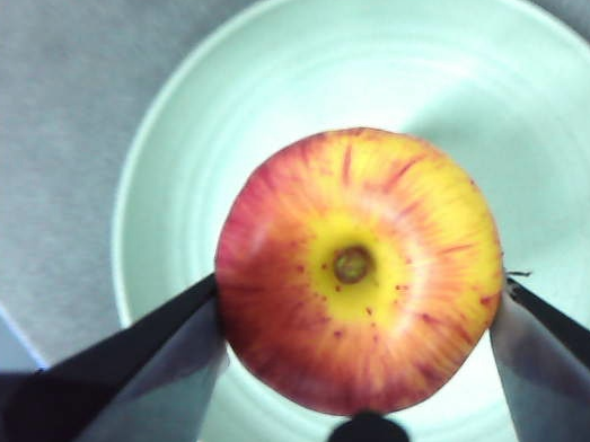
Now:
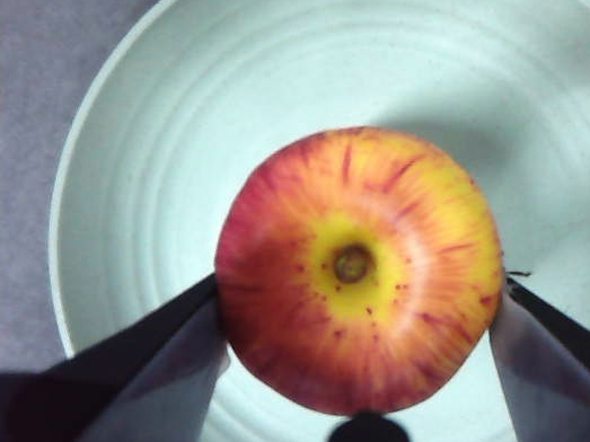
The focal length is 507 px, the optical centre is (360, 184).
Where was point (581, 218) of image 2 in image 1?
[566, 216]
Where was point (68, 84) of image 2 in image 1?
[128, 99]
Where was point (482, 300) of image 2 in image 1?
moved
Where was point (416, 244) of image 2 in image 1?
moved
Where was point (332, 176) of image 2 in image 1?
moved
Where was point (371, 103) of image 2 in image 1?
[388, 117]
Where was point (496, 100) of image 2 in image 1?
[494, 117]
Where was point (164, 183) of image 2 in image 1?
[210, 183]
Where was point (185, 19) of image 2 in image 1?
[236, 46]
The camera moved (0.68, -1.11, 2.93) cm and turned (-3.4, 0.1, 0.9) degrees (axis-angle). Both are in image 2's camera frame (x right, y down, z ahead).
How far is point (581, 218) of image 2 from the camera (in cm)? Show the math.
In image 1: (566, 216)
Lens distortion: small
Corrected for the turn = (566, 216) rotated by (3.4, -0.1, -0.9) degrees = (565, 183)
Disparity in y = 183 − 218 = -35 px
Pixels from centre = 183 − 184 = -1 px
Depth = (focal length × move down − pixels from centre × move ahead) ÷ disparity = (507 × (-1.11) − (-1) × 2.93) ÷ (-35) = (-562.77 − (-2.93)) ÷ (-35) = -559.84 ÷ (-35) = 16.0 cm
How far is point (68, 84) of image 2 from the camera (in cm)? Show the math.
In image 1: (128, 99)
Lens distortion: small
Corrected for the turn = (128, 99) rotated by (3.4, -0.1, -0.9) degrees = (123, 71)
Disparity in x = 123 − 68 = 55 px
Pixels from centre = 123 − 360 = -237 px
Depth = (focal length × move right − pixels from centre × move ahead) ÷ disparity = (507 × 0.68 − (-237) × 2.93) ÷ 55 = (344.76 − (-694.41)) ÷ 55 = 1039.17 ÷ 55 = 18.9 cm
